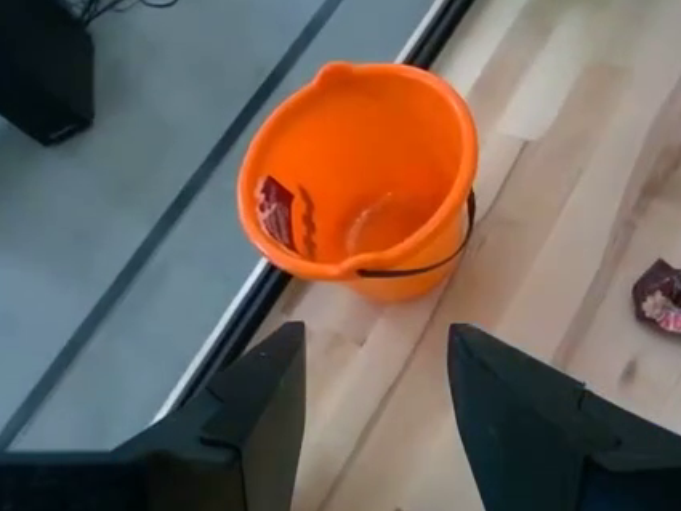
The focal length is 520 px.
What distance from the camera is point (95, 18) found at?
2515 mm

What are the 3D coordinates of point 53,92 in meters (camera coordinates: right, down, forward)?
(-1.105, -0.630, 1.966)

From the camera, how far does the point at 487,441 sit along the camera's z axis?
0.282 ft

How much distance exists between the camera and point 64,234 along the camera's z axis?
1.930 m

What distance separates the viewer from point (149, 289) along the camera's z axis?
5.469ft

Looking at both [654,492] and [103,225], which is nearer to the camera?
[654,492]

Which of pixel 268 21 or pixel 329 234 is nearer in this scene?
pixel 329 234

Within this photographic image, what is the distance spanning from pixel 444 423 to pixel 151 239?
1565 mm

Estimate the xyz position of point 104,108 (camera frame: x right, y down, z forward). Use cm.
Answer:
(-100.5, -62.9, 218.7)

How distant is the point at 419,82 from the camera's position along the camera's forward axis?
1.174 ft

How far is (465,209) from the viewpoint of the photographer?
349 mm

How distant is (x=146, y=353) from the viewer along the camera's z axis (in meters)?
1.563

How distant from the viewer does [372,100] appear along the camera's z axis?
1.288 feet

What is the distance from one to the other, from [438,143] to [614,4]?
0.258 meters

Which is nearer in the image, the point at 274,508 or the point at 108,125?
the point at 274,508

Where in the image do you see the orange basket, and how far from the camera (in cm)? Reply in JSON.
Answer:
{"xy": [359, 178], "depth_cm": 45.7}

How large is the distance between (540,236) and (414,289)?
0.113 m

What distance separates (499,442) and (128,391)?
1.628 metres
